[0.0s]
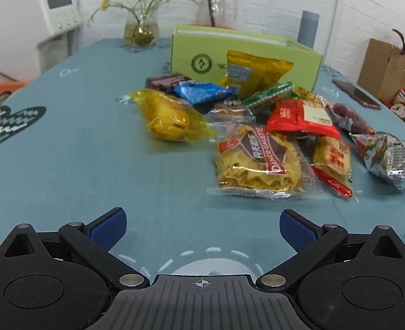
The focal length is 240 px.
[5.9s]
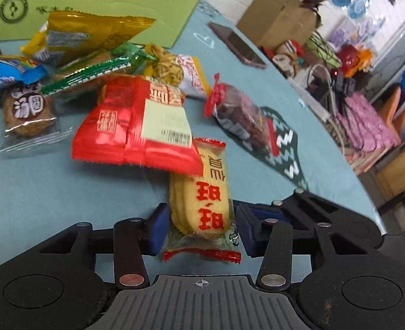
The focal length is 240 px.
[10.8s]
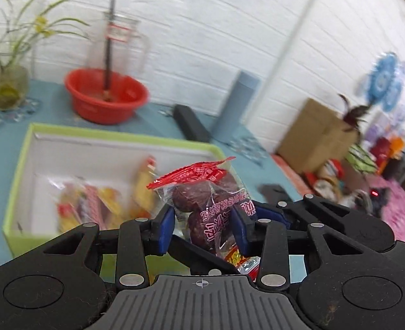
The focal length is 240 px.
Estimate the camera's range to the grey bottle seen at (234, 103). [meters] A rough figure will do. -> The camera is 0.55 metres from the grey bottle seen at (234, 103).
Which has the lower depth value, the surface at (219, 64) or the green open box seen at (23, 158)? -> That's the green open box seen at (23, 158).
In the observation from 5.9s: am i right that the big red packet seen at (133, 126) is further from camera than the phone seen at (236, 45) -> No
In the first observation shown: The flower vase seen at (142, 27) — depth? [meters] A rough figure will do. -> Maybe 0.61 metres.
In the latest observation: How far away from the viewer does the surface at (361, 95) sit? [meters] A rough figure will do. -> 0.90 metres from the camera.
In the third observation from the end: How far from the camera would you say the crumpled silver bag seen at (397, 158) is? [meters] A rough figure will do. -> Maybe 0.20 metres.
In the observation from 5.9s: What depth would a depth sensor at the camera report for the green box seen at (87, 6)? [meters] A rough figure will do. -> It's about 0.20 metres away.
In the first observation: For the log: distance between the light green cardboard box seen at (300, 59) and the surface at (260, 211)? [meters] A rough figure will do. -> approx 0.32 metres
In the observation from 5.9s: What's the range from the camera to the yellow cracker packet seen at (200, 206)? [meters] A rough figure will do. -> I'd say 0.15 metres.
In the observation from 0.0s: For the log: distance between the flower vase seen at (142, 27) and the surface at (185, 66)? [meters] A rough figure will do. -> Best guess: 0.36 metres.
